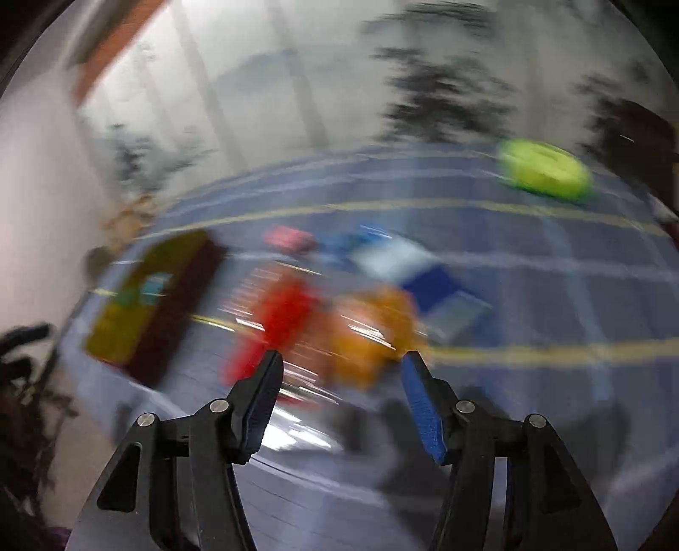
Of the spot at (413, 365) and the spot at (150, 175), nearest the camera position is the spot at (413, 365).
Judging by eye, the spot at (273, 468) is 14.7 centimetres from the camera.
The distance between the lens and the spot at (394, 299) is 19.6 centimetres.
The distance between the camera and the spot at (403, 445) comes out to 14.2 centimetres.
